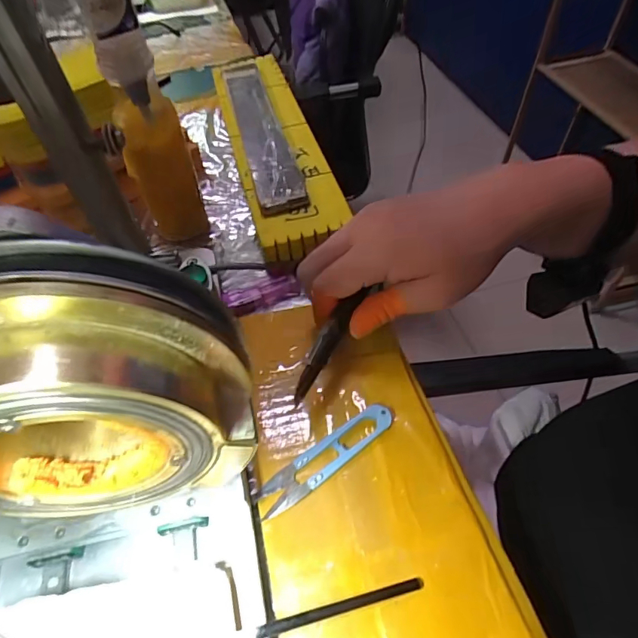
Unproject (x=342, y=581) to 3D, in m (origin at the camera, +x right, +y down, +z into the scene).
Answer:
(0.013, 0.145, 0.238)

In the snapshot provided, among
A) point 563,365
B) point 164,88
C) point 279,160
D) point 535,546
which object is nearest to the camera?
point 535,546

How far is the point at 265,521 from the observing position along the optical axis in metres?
0.260

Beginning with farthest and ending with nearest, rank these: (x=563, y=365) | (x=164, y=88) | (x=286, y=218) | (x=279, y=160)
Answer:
1. (x=164, y=88)
2. (x=563, y=365)
3. (x=279, y=160)
4. (x=286, y=218)

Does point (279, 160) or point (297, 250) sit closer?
point (297, 250)

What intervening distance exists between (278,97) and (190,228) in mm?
222

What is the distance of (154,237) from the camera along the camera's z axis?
1.467 ft

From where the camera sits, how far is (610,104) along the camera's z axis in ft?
5.052

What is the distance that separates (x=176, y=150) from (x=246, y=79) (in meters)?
0.211

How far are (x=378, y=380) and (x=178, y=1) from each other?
2.945 feet

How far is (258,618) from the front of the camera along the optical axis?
212 millimetres

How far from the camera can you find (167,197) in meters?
0.399

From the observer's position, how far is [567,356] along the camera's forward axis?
1.710 ft

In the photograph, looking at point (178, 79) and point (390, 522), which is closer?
point (390, 522)

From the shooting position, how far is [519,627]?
0.747 feet

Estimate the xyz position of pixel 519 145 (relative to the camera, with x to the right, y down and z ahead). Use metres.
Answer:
(0.722, -0.627, 1.716)

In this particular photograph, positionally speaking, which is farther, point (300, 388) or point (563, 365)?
point (563, 365)

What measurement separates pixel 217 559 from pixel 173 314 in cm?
16.7

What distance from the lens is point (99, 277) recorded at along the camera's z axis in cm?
11.8

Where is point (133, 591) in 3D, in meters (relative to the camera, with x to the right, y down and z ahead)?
(-0.088, 0.130, 0.198)

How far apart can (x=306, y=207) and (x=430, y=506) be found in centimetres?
25.9

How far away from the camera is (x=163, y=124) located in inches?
14.71

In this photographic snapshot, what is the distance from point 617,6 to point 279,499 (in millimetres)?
1757
